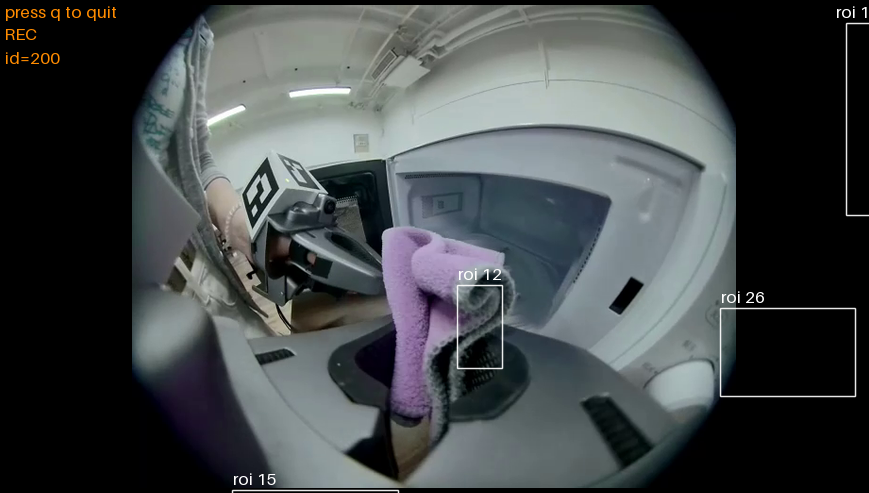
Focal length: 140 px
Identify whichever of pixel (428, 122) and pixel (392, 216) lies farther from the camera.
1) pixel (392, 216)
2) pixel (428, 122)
2)
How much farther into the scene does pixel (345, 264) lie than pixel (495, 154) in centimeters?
2.3 cm
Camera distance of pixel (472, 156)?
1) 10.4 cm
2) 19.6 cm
1)
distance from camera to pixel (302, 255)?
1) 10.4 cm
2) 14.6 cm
1)
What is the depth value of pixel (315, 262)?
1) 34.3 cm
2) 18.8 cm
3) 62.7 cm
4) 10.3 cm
4)
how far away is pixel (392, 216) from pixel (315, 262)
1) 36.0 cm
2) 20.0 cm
2)
